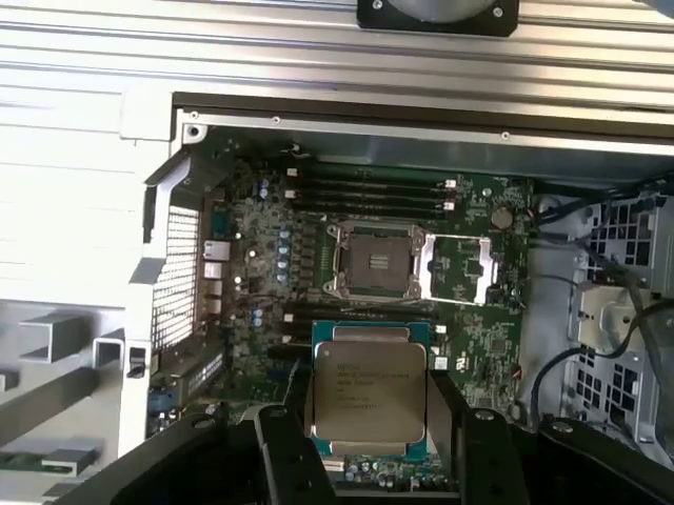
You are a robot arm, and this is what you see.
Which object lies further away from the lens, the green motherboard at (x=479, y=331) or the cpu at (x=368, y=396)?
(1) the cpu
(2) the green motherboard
2
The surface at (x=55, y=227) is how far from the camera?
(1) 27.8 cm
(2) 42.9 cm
2
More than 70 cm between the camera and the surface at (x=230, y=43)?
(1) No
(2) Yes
1
